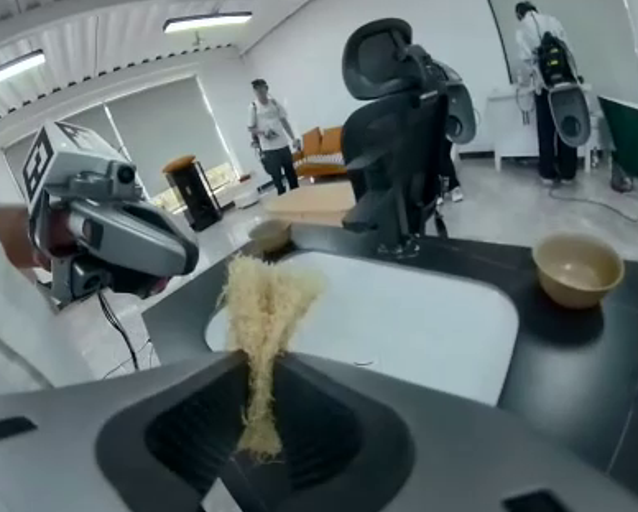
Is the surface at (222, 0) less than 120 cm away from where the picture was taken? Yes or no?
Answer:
no
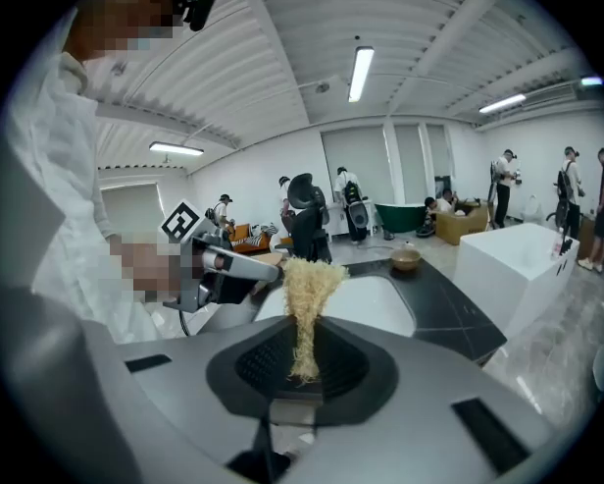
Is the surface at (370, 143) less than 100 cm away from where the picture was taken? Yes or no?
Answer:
no
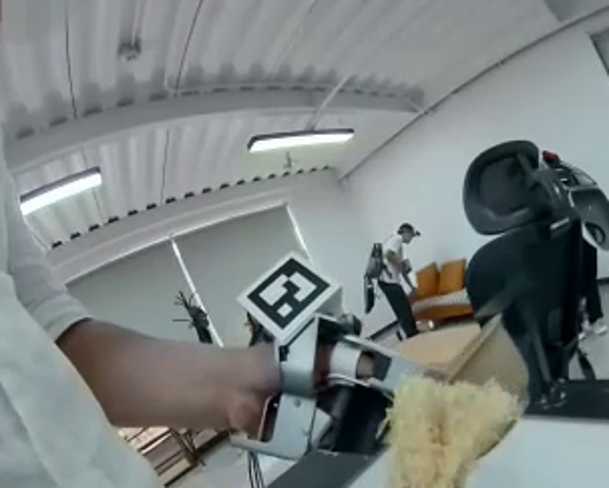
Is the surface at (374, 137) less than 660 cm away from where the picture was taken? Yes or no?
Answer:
yes
